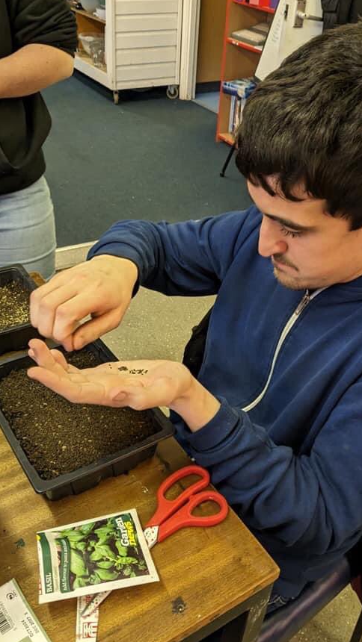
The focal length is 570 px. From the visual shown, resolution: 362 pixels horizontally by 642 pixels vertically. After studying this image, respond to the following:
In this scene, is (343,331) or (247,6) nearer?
(343,331)

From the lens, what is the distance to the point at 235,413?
70 centimetres

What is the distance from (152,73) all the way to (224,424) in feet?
12.8

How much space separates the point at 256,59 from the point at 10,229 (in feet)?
8.83

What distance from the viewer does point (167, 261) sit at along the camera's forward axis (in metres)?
1.07

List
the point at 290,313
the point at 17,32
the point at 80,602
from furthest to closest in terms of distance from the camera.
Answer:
the point at 17,32 → the point at 290,313 → the point at 80,602

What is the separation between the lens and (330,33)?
690 millimetres

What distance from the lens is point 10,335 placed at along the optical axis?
0.90 metres

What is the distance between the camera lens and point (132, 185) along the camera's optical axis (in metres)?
3.07

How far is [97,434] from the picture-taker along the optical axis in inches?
28.6

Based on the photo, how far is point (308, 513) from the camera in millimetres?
685

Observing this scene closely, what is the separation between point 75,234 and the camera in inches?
104

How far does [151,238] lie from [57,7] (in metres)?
0.58

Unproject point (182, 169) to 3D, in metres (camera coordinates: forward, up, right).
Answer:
(3.28, 0.86, 0.01)

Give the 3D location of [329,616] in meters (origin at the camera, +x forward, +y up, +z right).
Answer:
(1.32, -0.69, 0.34)

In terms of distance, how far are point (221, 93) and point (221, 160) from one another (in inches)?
16.0

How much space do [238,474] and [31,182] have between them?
0.89 metres

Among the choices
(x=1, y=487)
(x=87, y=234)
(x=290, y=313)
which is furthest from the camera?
(x=87, y=234)

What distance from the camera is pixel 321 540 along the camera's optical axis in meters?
0.72

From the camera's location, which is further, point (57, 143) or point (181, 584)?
point (57, 143)

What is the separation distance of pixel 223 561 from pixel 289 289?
1.38 ft

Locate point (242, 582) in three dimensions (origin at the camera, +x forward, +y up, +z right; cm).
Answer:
(61, -28, 7)

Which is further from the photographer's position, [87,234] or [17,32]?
[87,234]
